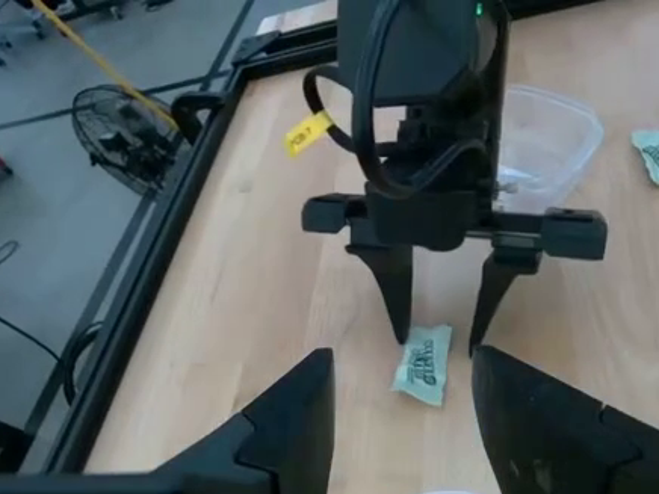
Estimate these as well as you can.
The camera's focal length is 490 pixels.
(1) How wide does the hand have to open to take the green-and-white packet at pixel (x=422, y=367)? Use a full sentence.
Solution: From the image, the width of the green-and-white packet at pixel (x=422, y=367) is estimated at 2.9 cm.
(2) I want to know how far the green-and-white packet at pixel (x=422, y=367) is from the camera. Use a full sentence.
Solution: The estimated depth of the green-and-white packet at pixel (x=422, y=367) from the camera is 32.4 cm.
